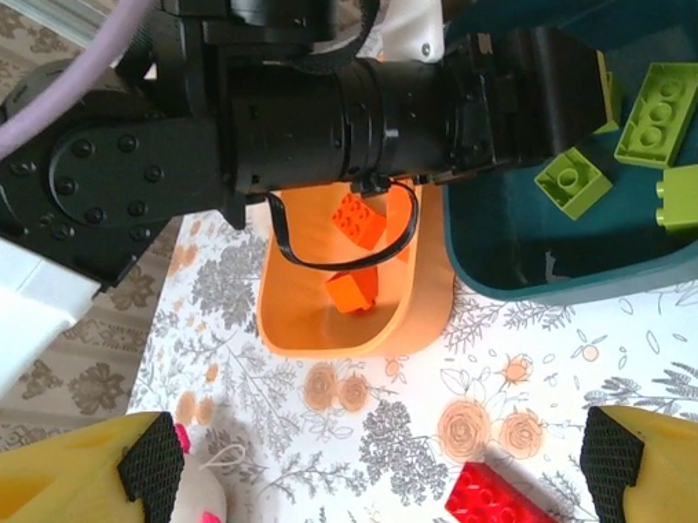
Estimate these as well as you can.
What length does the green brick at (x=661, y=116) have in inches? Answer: 2.6
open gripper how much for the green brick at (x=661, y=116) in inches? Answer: 1.3
